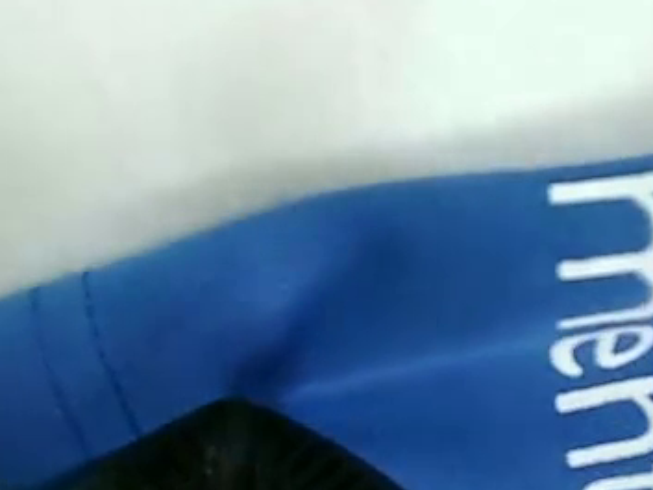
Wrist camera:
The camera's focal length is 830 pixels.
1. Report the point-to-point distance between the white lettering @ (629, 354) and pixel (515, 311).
They're about 2.1 centimeters apart.
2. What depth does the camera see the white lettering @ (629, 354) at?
That's 13.5 centimeters.
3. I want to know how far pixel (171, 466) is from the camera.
10.8 centimeters.
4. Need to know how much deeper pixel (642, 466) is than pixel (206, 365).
2.0 centimeters, approximately.
